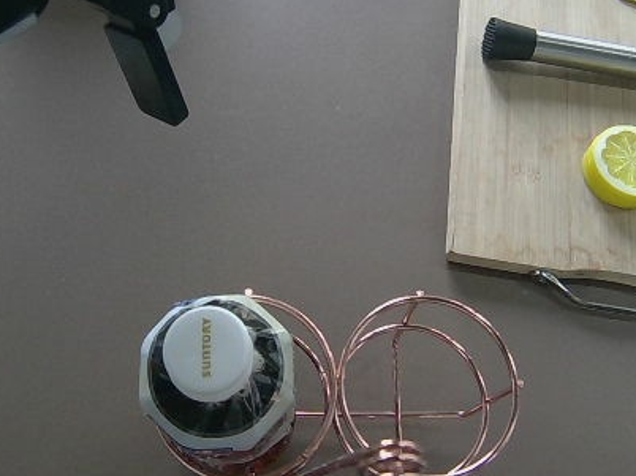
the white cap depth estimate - 28.2 cm
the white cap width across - 3.4 cm
